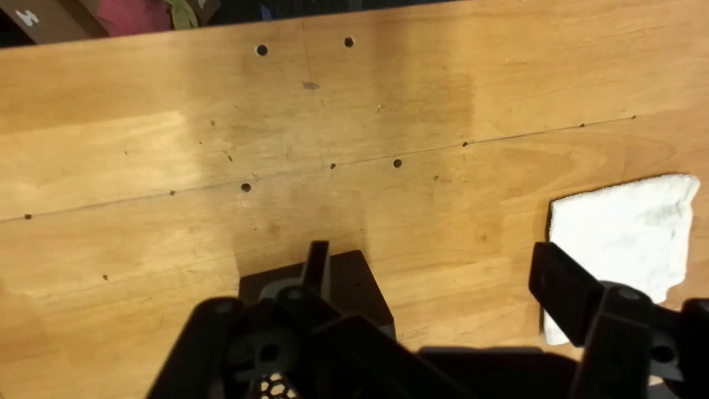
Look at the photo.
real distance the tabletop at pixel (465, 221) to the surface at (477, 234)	1.0 inches
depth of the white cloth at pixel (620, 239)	21.1 inches
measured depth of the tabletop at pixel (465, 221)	18.9 inches
